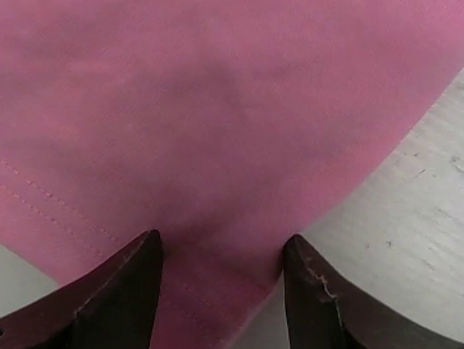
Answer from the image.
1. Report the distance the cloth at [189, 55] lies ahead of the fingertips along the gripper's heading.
That'd be 31 mm.
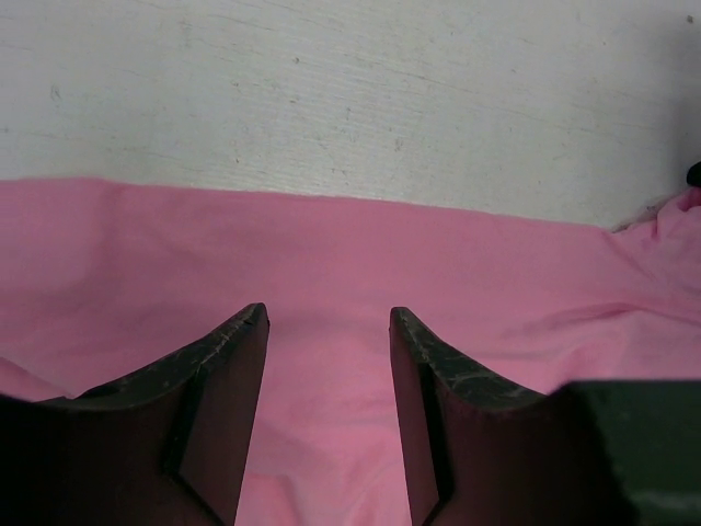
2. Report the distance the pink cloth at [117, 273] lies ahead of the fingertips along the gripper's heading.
That'd be 41 mm.
